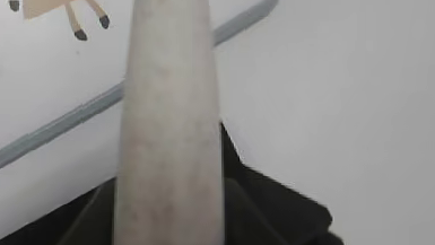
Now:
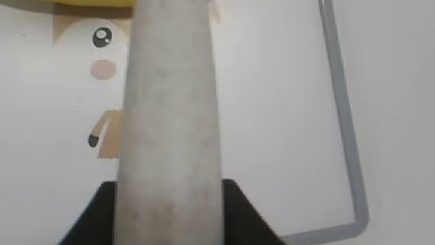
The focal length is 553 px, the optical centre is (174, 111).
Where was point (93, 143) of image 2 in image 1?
[15, 8]
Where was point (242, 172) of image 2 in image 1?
out of view
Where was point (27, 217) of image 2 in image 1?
out of view
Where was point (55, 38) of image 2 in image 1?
out of view
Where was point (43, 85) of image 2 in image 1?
out of view
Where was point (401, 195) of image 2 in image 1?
out of view
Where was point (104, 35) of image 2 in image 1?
out of view
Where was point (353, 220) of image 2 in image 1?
out of view
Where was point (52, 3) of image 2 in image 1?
out of view
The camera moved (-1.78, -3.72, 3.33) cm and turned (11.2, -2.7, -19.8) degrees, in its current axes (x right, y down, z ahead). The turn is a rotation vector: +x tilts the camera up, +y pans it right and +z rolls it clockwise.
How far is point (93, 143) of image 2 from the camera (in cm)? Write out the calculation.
In image 1: (15, 8)
Lens distortion: small
Without the rotation = (15, 8) rotated by (-11.2, 2.7, 19.8) degrees = (70, 74)
Parallax in y = 74 - 143 = -69 px
Pixels from centre = 74 - 111 = -37 px
Depth = (focal length · move down - pixels from centre · move ahead) / parallax = (553 · (-3.72) - (-37) · 3.33) / (-69) = (-2057.16 - (-123.21)) / (-69) = -1933.95 / (-69) = 28.0 cm
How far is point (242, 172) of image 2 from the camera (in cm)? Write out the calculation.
In image 1: out of view, so can't triangulate
Depth ≈ 29.1 cm
